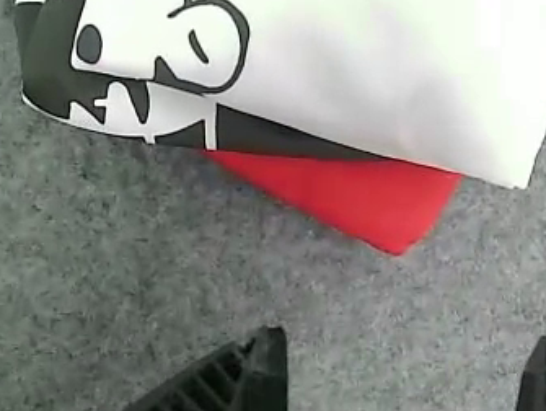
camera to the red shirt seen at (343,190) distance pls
Its depth is about 252 millimetres.
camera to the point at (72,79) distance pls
Its depth is about 224 millimetres.
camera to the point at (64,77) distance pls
Its depth is about 224 millimetres.
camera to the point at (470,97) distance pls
Its depth is about 203 millimetres.
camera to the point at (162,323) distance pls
Its depth is about 265 millimetres.
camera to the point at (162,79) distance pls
Its depth is about 214 millimetres.
